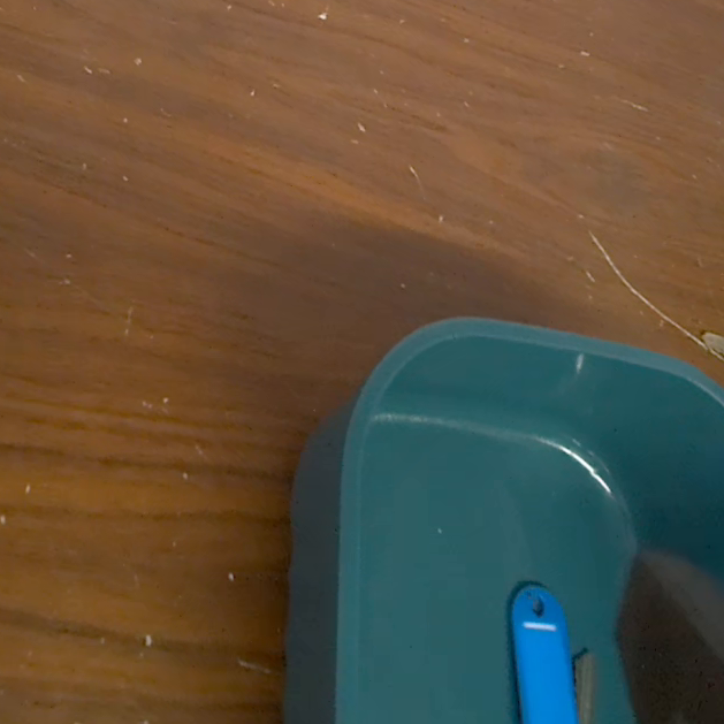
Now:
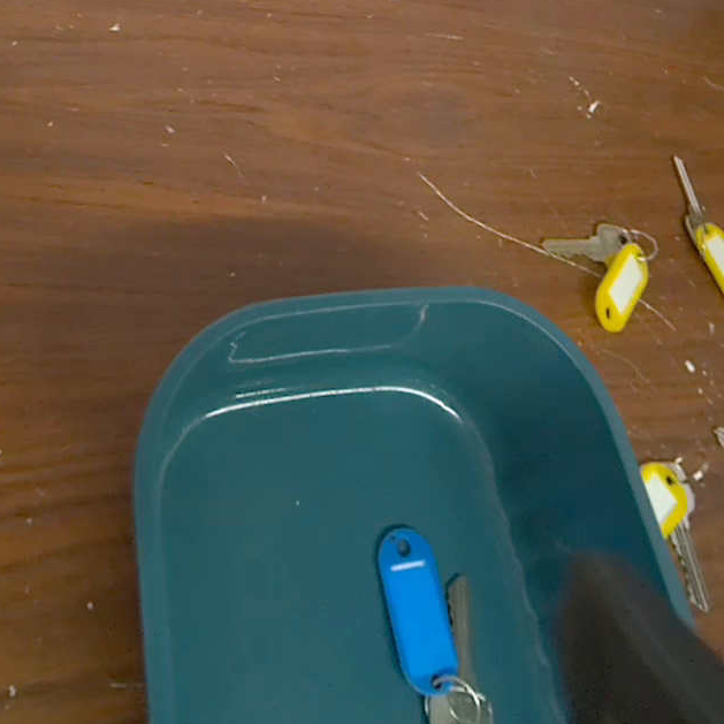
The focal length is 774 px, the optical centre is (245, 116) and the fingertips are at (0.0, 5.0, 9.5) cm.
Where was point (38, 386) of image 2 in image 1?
[210, 345]
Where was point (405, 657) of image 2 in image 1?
[528, 720]
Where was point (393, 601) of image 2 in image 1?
[522, 659]
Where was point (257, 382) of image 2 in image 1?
[433, 400]
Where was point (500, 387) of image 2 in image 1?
[664, 469]
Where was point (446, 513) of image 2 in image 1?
[582, 585]
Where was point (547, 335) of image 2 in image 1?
out of view
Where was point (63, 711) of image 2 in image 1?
[193, 676]
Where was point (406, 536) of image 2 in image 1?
[541, 596]
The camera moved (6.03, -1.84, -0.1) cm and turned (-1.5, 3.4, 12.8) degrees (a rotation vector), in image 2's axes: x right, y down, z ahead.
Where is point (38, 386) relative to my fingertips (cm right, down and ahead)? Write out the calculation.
Match in image 1: (210, 345)
Lens distortion: small
With the camera's turn undone = (210, 345) rotated by (1.5, -3.4, -12.8) degrees = (214, 331)
Shift in x = 214 - 38 = 176 px
Pixels from centre = 214 - 245 = -31 px
Depth = (focal length * move right - pixels from centre * move ahead) / shift = (774 * 6.03 - (-31) * (-0.1)) / 176 = (4667.22 - 3.1) / 176 = 4664.12 / 176 = 26.5 cm
Right of the camera: about -7.1 cm
Down from the camera: about 8.6 cm
Offset = (right, down, depth) - fingertips = (-7.1, 8.6, 26.5) - (0.0, 5.0, 9.5) = (-7.1, 3.6, 17.0) cm
If I closed now, would that point be between the fingertips? no
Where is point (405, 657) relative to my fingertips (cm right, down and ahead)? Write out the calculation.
Match in image 1: (528, 720)
Lens distortion: small
With the camera's turn undone = (528, 720) rotated by (1.5, -3.4, -12.8) degrees = (591, 606)
Shift in x = 591 - 405 = 186 px
Pixels from centre = 591 - 245 = 346 px
Depth = (focal length * move right - pixels from centre * move ahead) / shift = (774 * 6.03 - 346 * (-0.1)) / 186 = (4667.22 - (-34.6)) / 186 = 4701.82 / 186 = 25.3 cm
Right of the camera: about 5.2 cm
Down from the camera: about 16.5 cm
Offset = (right, down, depth) - fingertips = (5.2, 16.5, 25.3) - (0.0, 5.0, 9.5) = (5.2, 11.5, 15.8) cm
If I closed now, would that point be between the fingertips? no
